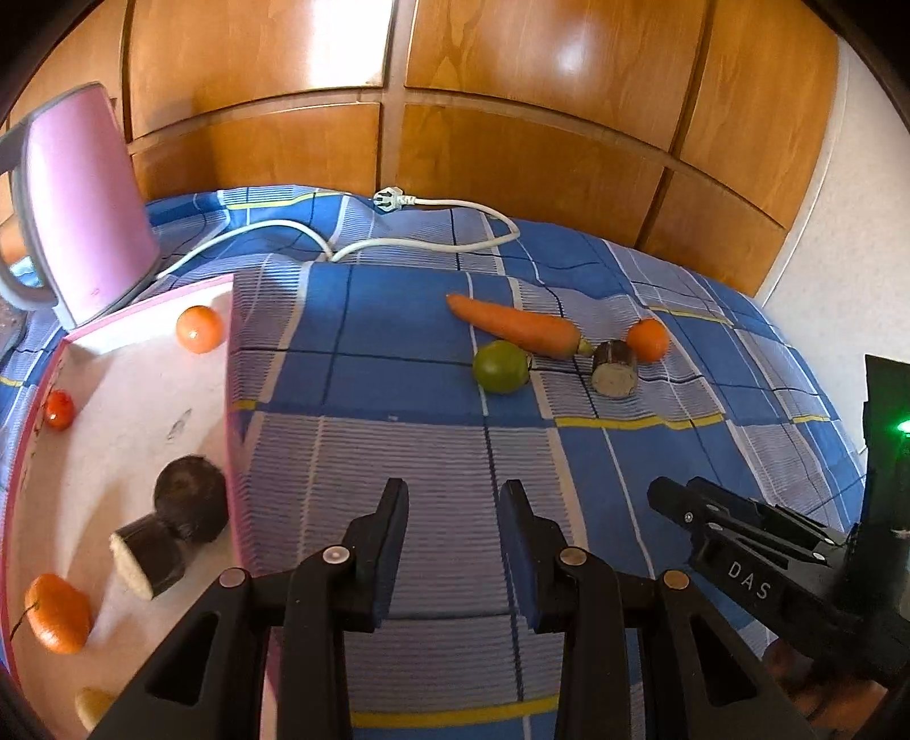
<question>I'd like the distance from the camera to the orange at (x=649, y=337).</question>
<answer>Approximately 0.249 meters</answer>
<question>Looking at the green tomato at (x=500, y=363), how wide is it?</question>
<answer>Approximately 0.035 meters</answer>
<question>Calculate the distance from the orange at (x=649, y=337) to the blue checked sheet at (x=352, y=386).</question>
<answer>Approximately 0.228 meters</answer>
